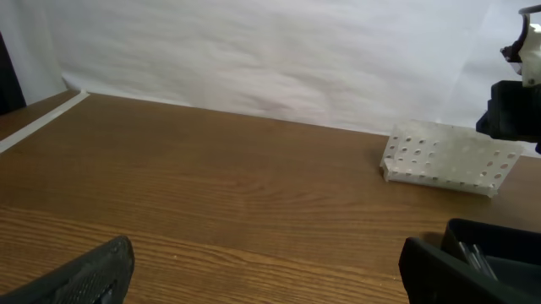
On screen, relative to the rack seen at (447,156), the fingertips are lower.
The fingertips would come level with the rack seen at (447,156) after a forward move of 329 millimetres.
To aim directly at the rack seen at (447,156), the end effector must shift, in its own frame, down.
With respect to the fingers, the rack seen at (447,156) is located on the right.
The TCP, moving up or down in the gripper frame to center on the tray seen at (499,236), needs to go 158 millimetres down.
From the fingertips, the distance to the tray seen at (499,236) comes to 362 millimetres.
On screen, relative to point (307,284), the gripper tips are higher.
